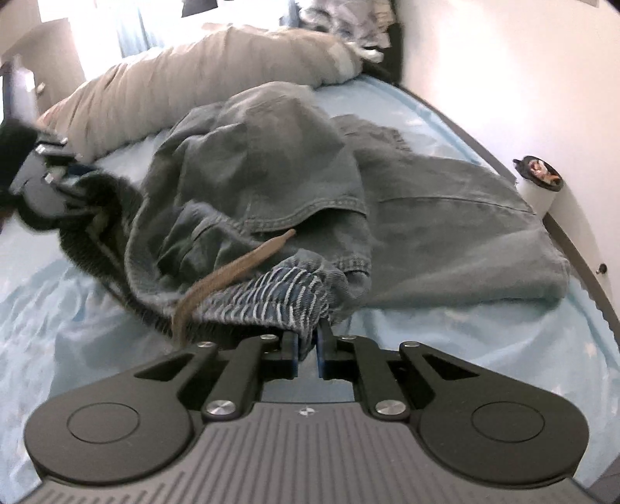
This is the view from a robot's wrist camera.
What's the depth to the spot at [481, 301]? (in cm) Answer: About 23.3 centimetres from the camera.
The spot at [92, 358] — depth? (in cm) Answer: The camera is 21.6 centimetres from the spot at [92, 358].
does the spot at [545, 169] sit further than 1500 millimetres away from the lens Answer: No
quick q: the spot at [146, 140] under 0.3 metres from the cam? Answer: No
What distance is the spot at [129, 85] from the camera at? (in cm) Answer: Looks like 50.5 centimetres.
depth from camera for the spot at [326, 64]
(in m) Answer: Somewhere near 0.607 metres.
